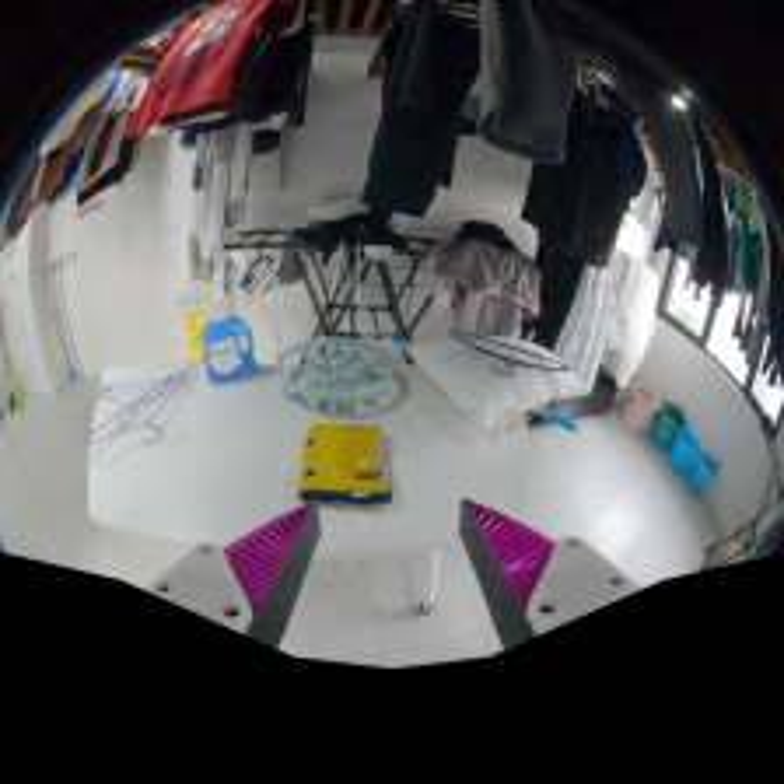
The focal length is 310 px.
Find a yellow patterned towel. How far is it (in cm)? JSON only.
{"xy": [337, 460], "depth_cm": 57.5}
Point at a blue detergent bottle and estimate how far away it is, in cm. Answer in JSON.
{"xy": [229, 344], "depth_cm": 72.8}
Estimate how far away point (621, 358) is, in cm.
202.9
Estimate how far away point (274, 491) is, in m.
0.52
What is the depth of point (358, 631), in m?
0.89
